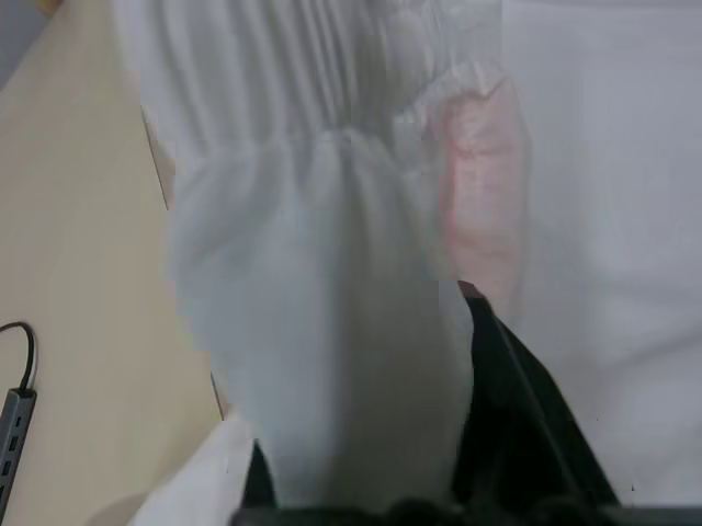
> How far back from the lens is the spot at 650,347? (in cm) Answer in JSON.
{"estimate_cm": 16}
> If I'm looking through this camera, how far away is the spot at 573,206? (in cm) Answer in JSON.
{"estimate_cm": 18}
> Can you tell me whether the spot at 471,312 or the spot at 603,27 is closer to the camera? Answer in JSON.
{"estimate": "spot at 471,312"}
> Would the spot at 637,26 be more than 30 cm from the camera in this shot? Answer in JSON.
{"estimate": false}
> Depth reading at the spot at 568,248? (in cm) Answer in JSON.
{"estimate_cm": 18}
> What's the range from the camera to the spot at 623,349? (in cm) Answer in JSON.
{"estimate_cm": 17}
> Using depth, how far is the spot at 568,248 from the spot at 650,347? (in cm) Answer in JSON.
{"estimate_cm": 5}
